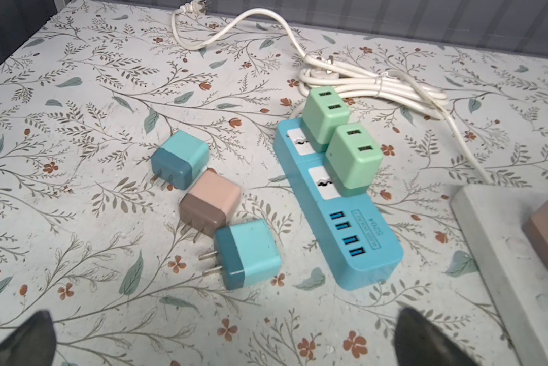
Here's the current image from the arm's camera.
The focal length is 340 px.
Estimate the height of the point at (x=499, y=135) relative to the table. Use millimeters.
0 millimeters.
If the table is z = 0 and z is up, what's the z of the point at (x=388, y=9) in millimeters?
21 millimeters.
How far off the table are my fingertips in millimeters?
172 millimeters.
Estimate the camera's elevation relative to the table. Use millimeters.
274 millimeters.
